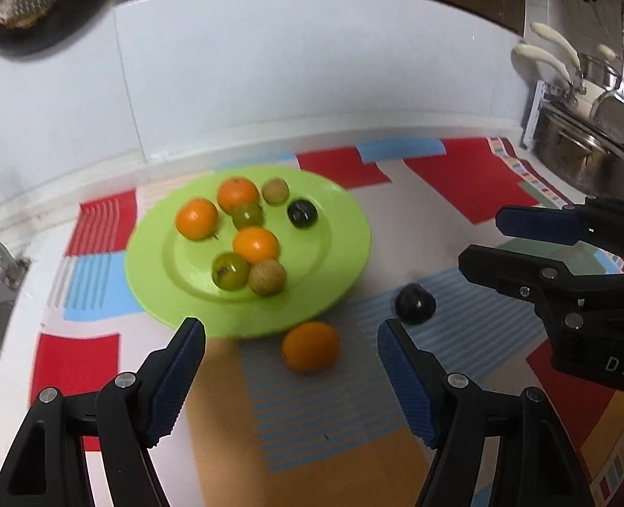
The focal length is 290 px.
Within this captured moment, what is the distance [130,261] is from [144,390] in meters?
0.184

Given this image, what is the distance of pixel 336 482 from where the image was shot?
12.4 cm

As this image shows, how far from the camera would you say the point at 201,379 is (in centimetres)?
16.6

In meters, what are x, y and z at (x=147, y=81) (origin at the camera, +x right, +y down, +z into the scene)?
(-0.178, -0.189, 0.243)

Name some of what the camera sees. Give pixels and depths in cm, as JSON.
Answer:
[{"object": "green plate", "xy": [333, 228], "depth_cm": 25.7}, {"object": "orange", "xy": [310, 346], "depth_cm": 16.2}, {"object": "dark plum", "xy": [415, 303], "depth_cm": 18.7}, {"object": "mat", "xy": [342, 447], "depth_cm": 13.9}]

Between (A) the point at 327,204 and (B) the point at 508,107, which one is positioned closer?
(A) the point at 327,204

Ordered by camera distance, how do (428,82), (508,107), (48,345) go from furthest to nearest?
(508,107) → (428,82) → (48,345)

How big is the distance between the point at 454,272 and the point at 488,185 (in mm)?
203

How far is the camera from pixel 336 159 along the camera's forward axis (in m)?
0.355

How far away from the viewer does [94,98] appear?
226 millimetres

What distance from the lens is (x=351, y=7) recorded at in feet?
0.839

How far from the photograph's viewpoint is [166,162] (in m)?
0.303

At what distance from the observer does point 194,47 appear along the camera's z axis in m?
0.238

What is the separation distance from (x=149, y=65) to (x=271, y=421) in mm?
346

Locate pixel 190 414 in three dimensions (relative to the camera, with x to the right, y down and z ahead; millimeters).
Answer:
(-72, 99, 148)

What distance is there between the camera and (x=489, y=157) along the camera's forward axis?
1.360 ft

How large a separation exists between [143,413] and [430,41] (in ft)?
1.569

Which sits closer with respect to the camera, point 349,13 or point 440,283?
point 440,283
